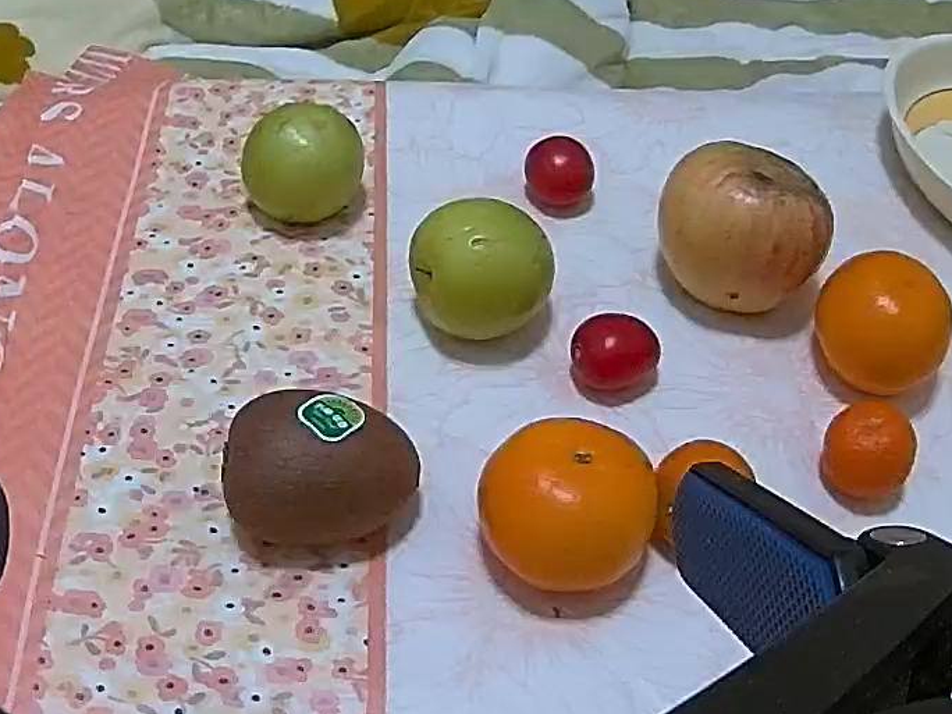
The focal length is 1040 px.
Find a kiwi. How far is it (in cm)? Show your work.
Location: (322, 469)
Endpoints: (221, 475), (421, 475)
Size in the image = 421 − 221 = 200 px
True size ≈ 6.3 cm
Depth = focal length × true size / size in the image = 1040 × 6.3 / 200 = 32.8 cm
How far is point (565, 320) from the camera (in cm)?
40.9
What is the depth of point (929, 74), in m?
0.516
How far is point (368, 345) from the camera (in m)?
0.398
